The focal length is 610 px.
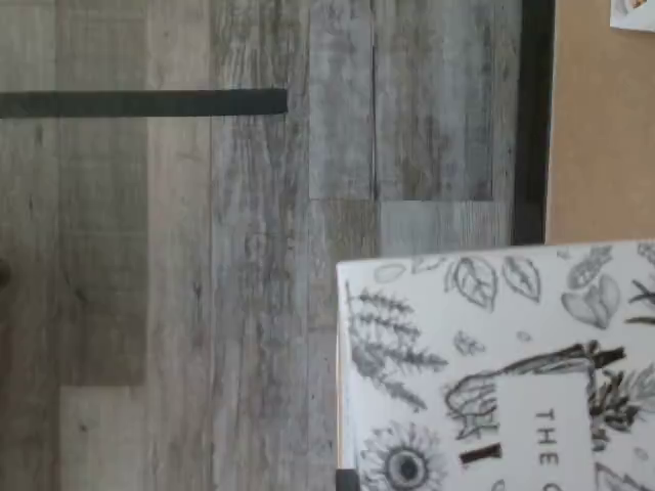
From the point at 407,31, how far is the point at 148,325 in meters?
0.286

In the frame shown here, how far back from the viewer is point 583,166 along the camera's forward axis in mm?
379

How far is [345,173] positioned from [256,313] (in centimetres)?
12.2

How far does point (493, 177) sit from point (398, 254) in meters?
0.089

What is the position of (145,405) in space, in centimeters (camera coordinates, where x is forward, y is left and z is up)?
(45.8, 14.1, -11.0)

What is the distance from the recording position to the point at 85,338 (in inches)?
17.96

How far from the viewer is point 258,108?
0.450 metres

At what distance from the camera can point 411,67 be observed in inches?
17.66

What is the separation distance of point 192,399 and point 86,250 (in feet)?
0.442

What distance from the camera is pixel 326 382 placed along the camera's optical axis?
0.458 metres

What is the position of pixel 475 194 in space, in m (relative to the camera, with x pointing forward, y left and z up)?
(0.453, -0.102, 0.045)

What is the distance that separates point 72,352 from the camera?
1.498 ft

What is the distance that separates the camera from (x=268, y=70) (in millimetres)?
448

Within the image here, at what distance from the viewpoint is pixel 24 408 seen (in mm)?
457

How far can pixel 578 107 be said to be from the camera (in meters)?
0.377

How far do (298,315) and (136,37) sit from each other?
0.764 ft

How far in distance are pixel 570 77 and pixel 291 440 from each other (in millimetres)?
312

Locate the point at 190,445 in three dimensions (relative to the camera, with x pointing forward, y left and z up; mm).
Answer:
(459, 108, -140)
